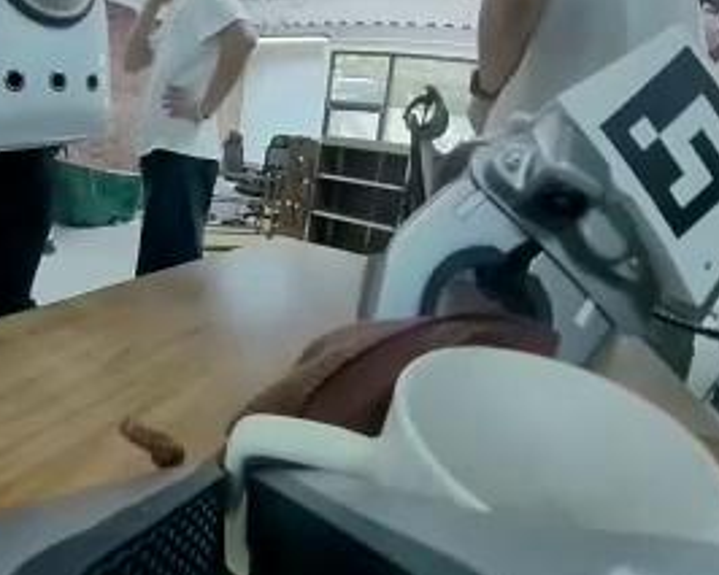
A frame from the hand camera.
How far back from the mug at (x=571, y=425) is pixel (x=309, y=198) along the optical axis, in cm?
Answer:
Seen from the camera, pixel (x=309, y=198) lies further off than the mug at (x=571, y=425) by about 282.2 cm.
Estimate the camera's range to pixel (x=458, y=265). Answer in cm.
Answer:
Pixel (x=458, y=265) has a depth from the camera of 17.0 cm.
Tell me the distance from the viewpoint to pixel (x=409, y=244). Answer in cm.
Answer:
Pixel (x=409, y=244) is at a depth of 16.6 cm.
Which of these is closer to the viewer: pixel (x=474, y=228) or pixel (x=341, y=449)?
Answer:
Looking at pixel (x=474, y=228) and pixel (x=341, y=449), what sits nearer the lens is pixel (x=341, y=449).
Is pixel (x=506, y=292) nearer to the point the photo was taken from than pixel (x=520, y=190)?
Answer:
no
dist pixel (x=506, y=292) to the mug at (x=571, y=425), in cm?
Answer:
The estimated distance from the mug at (x=571, y=425) to pixel (x=506, y=292) is 6.3 cm.
